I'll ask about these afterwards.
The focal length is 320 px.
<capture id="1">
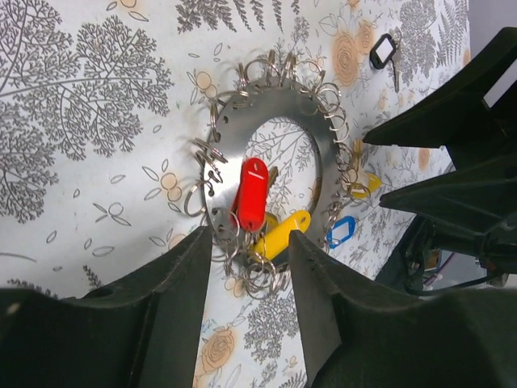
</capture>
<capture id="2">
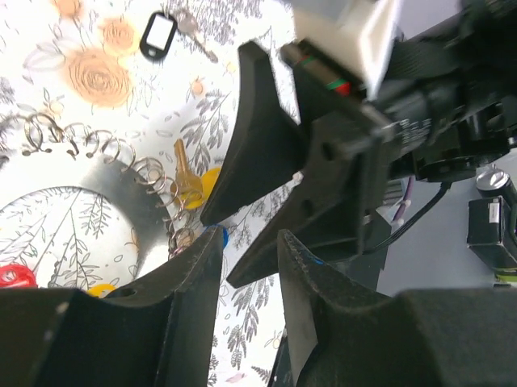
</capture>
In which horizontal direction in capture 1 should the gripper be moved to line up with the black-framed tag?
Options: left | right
right
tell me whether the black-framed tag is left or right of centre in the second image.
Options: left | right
left
